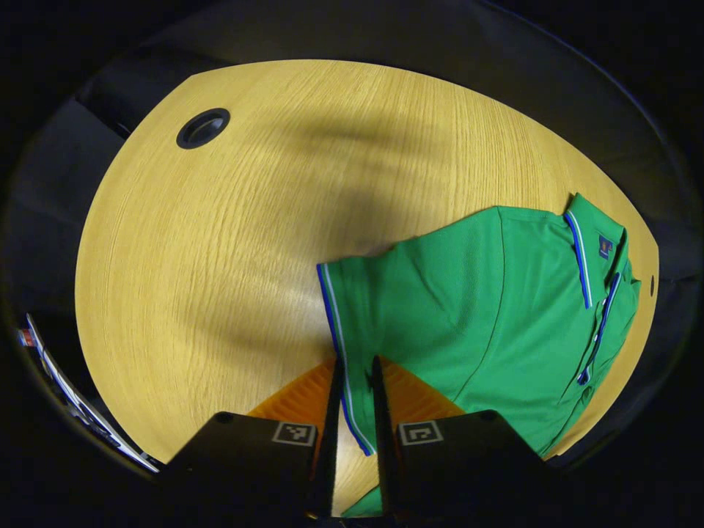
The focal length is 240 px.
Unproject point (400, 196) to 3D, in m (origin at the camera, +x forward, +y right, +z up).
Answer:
(0.153, 0.033, 0.052)

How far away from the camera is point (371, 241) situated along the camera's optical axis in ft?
0.494

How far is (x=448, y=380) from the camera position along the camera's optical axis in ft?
0.448

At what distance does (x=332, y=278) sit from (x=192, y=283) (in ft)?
0.348

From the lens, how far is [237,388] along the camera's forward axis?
137 millimetres

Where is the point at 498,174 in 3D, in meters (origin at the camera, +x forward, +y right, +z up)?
(0.157, 0.123, 0.087)

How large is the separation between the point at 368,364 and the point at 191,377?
5.73 inches

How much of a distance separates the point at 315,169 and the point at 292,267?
79mm

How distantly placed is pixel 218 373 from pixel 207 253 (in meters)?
0.102

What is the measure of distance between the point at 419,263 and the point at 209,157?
7.58 inches

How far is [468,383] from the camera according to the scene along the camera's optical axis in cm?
13.7

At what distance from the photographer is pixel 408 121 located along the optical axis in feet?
0.515

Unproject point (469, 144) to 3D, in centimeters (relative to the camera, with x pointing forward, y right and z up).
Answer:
(15.8, 9.9, 11.7)

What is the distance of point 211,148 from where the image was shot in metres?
0.151

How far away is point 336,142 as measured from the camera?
0.505 ft

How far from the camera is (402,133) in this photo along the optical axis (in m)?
0.156

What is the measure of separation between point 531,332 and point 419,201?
14.9cm

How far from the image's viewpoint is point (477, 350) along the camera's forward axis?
140 millimetres
